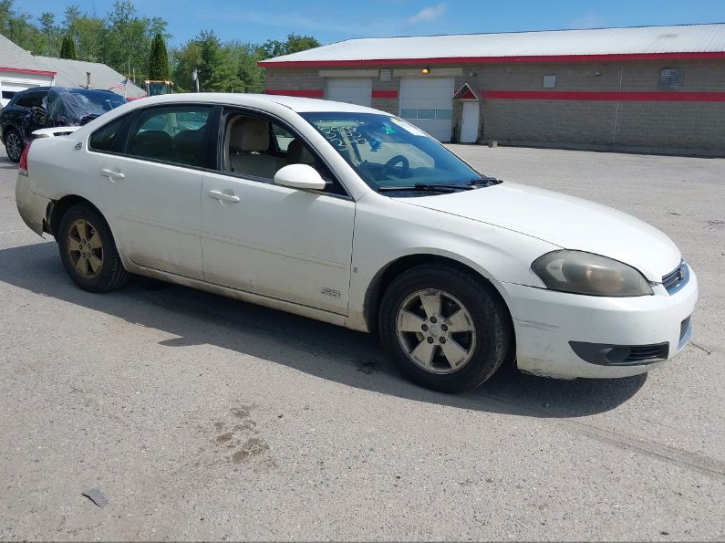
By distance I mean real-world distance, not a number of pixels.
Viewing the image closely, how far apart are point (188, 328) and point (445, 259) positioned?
2.07 metres

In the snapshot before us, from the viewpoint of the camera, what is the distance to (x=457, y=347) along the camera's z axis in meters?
3.73

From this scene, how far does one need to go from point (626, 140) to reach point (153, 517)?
31565 millimetres

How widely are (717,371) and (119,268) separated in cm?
441

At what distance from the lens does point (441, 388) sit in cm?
380

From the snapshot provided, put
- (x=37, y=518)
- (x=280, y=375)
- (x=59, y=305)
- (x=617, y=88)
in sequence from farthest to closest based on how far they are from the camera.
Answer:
1. (x=617, y=88)
2. (x=59, y=305)
3. (x=280, y=375)
4. (x=37, y=518)

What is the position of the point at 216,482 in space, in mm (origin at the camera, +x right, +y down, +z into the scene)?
(-644, 930, 2927)

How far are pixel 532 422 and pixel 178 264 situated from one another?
273 cm

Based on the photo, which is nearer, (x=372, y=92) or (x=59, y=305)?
(x=59, y=305)

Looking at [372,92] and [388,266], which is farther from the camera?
[372,92]

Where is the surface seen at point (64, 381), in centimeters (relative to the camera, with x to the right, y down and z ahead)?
(-174, 64, 387)

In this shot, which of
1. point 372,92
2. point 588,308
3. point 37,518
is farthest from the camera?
point 372,92

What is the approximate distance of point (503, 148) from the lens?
31033 millimetres

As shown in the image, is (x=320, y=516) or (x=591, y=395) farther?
(x=591, y=395)

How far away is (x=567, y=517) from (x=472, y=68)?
3285 cm

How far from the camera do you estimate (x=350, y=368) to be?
13.7 feet

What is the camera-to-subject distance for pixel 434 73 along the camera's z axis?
113 feet

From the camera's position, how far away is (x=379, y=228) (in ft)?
12.7

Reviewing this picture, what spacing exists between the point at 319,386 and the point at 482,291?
111 cm

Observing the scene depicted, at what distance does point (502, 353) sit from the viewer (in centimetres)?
364

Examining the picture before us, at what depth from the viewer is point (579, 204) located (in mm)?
4467

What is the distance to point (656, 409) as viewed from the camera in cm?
371

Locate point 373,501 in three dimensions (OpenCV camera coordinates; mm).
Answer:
(47, 976, 2811)
